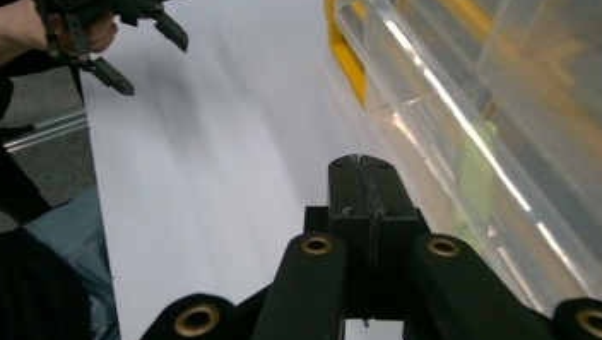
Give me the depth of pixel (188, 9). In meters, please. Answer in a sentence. In camera coordinates, pixel (188, 9) has a depth of 0.582 meters.
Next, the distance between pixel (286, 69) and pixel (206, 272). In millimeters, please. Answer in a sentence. The real-world distance between pixel (286, 69) and pixel (206, 272) is approximately 280 millimeters.
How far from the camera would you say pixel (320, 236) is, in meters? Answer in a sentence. From the lens, pixel (320, 236) is about 0.077 meters away.
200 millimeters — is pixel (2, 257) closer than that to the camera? no
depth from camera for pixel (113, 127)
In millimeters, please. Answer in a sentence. From the lens, pixel (113, 127) is about 476 millimeters away.
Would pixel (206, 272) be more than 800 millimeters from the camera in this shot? no
